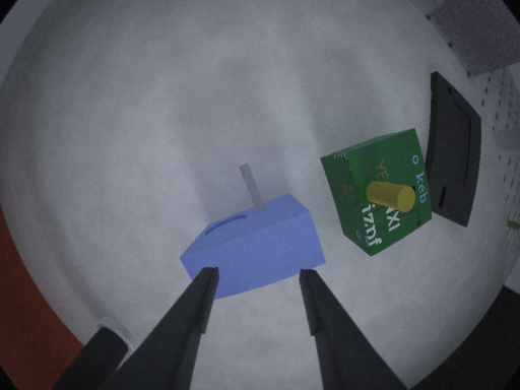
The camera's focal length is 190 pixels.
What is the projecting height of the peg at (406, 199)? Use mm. 39
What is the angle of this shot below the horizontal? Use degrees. 82
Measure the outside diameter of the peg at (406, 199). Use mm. 17
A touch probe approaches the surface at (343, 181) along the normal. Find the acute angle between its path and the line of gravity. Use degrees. 90
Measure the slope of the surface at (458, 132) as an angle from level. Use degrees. 4
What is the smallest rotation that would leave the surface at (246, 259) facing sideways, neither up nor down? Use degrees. 90
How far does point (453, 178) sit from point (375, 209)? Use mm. 199
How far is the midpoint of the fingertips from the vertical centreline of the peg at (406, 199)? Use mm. 99
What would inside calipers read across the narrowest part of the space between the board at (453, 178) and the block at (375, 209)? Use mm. 36
